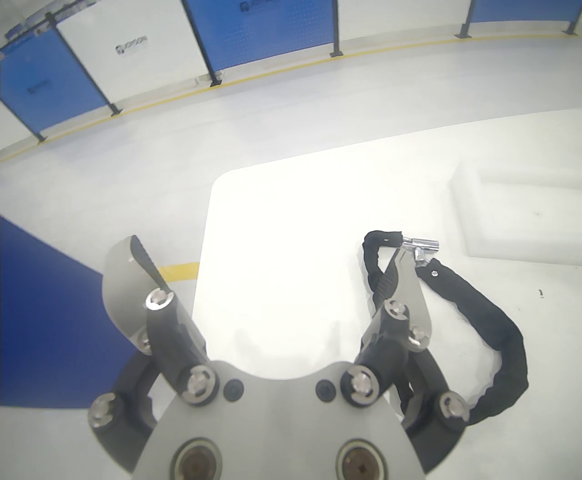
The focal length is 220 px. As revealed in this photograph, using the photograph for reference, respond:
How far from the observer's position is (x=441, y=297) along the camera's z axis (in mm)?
276

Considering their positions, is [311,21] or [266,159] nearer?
[266,159]

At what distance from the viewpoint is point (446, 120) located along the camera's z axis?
4.802 ft

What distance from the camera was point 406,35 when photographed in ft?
7.434

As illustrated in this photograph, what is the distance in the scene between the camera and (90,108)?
99.62 inches

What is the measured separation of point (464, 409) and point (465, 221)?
1.141ft

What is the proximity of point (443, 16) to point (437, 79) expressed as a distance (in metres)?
1.163

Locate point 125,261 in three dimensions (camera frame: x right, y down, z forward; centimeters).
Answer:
(-6.4, 0.9, 8.6)

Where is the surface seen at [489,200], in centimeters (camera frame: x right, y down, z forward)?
(32.8, -6.2, 32.7)

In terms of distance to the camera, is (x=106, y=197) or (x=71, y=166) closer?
(x=106, y=197)

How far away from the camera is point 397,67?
78.11 inches

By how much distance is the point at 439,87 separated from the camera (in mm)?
1696

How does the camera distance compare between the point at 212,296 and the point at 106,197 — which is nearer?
the point at 212,296

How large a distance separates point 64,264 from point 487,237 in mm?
931

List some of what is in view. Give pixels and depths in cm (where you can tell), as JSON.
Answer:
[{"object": "tray", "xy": [513, 213], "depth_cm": 30.7}, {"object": "chain", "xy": [483, 313]}]

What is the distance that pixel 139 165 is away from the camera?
1.842 m

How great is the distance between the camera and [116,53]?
2.134 meters

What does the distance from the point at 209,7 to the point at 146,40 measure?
2.439 ft
